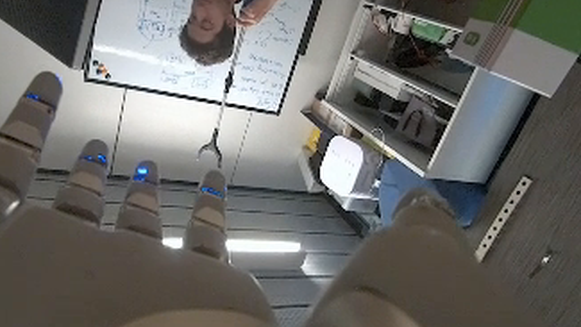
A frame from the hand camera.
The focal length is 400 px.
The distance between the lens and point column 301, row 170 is 3064 millimeters.
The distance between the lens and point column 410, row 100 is 2377 millimeters.
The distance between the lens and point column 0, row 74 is 1843 millimeters.
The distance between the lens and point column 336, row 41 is 2662 millimeters.
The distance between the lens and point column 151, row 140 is 2399 millimeters.
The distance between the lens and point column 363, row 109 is 2723 millimeters.
